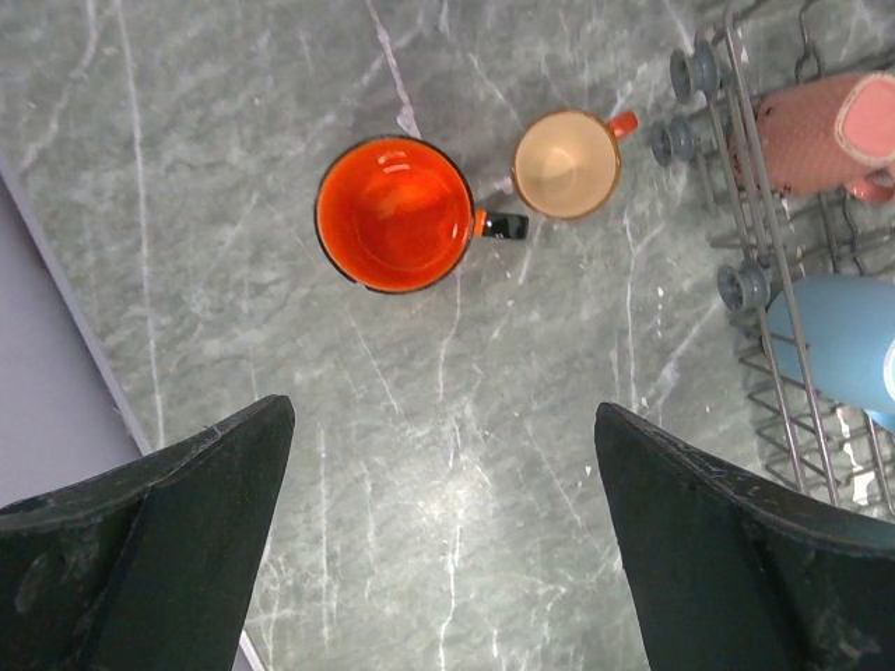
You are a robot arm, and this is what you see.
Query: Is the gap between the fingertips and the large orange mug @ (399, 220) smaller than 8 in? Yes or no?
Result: no
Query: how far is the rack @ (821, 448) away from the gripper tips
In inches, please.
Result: 10.8
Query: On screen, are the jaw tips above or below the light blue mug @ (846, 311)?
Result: below
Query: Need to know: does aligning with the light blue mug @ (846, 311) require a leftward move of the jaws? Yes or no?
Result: no
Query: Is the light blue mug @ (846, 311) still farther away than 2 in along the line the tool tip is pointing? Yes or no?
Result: yes
